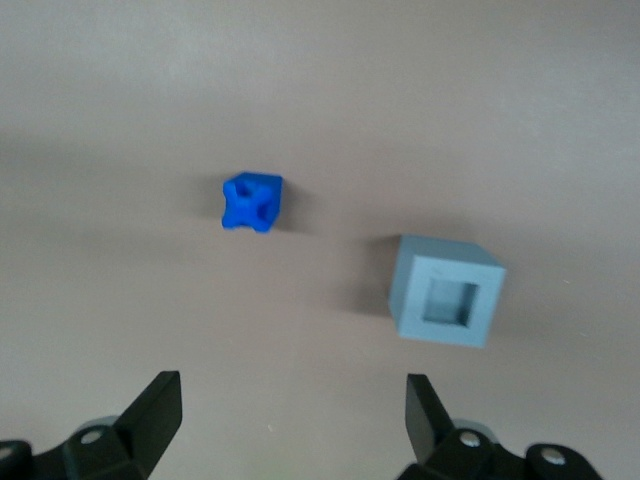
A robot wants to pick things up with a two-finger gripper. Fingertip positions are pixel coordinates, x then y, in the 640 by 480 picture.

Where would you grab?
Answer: [[219, 199], [283, 207]]

